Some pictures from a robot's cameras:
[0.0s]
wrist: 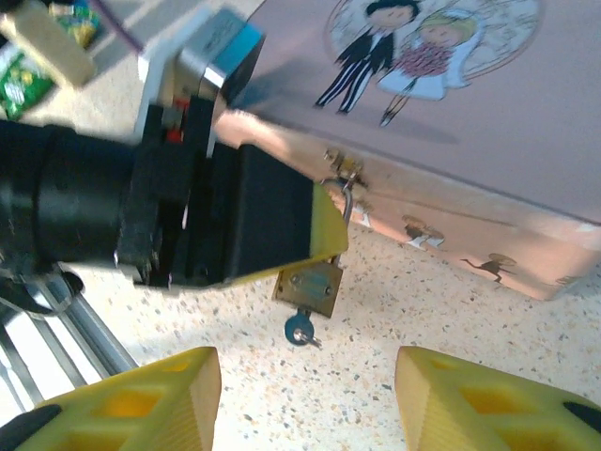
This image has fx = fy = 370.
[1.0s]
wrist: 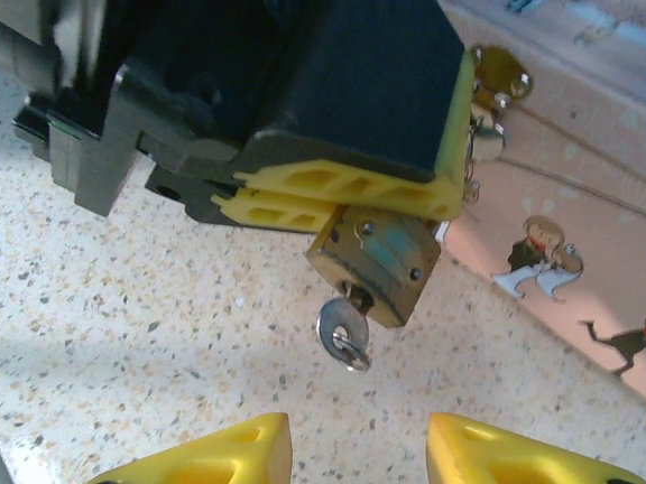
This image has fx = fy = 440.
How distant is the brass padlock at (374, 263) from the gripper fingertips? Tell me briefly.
Around 1.5 inches to the brass padlock at (374, 263).
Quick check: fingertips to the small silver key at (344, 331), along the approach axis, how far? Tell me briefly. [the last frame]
0.6 inches.
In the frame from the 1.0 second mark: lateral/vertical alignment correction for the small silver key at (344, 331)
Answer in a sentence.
You'd go 0.1 inches to the left and 0.6 inches up.
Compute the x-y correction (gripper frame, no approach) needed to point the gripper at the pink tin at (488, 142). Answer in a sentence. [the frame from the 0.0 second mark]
Adjust 3.3 inches to the right and 1.3 inches up.
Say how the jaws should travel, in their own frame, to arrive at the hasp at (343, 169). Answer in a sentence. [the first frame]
Go 0.8 inches to the right, 0.5 inches up and 4.9 inches forward.
